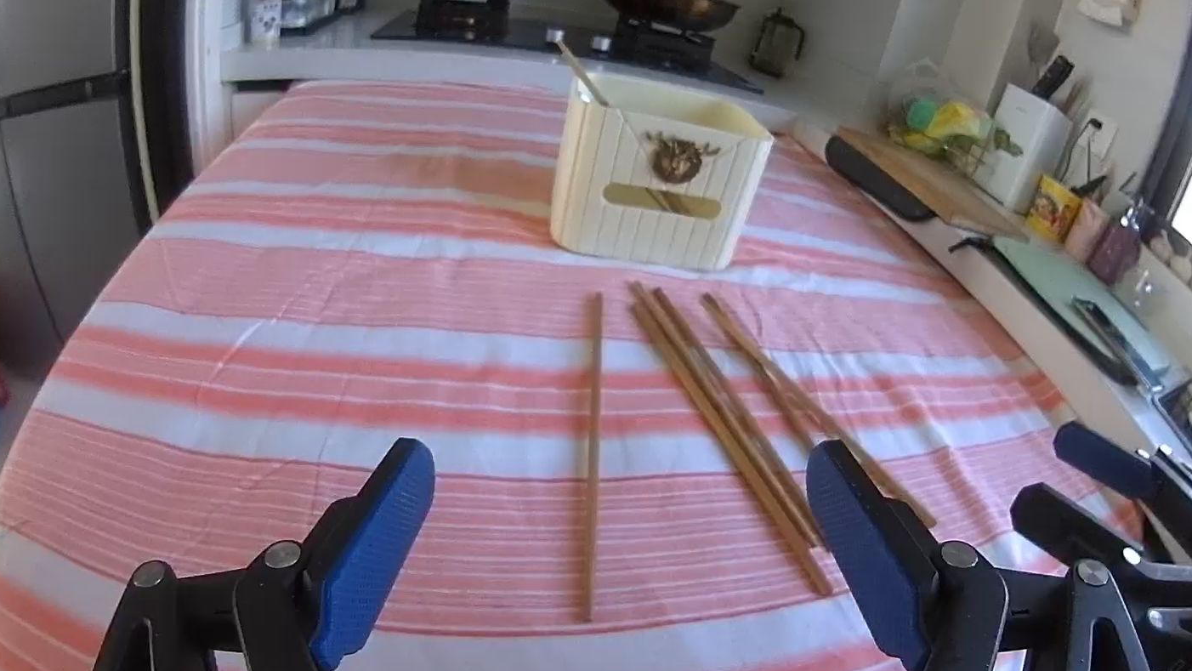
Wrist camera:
is the cream utensil holder seen at (656, 176) thinner than 30 centimeters across
yes
Give an estimate of the distance between the stove seen at (453, 19) and the pink striped cloth seen at (364, 280).
78 centimeters
How far does the cream utensil holder seen at (656, 176) lie from the point of view of this shot?
39 centimeters
Now determine: the stove seen at (453, 19) or the wooden cutting board seen at (959, 202), which is farther from the camera?
the stove
